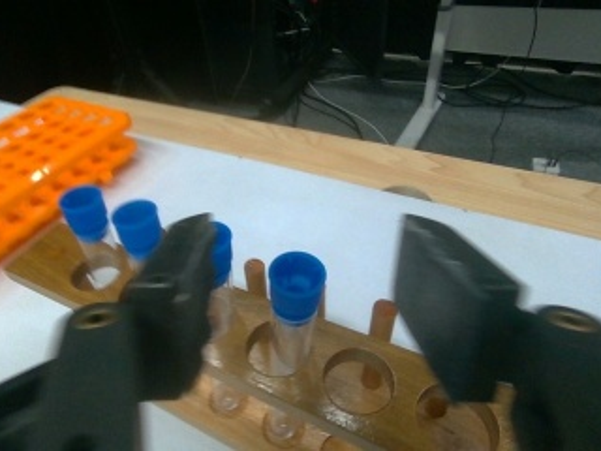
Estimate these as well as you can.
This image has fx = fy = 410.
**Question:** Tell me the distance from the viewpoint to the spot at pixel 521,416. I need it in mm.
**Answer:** I'd say 70 mm.

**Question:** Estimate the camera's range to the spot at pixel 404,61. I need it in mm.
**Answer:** Its depth is about 2048 mm.

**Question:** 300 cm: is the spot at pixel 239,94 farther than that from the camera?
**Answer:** Nope.

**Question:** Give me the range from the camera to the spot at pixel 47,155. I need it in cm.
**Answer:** 32 cm from the camera.

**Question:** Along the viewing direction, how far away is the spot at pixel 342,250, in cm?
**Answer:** I'd estimate 29 cm.

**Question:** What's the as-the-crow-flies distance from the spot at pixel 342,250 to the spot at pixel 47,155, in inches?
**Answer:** About 10 in apart.

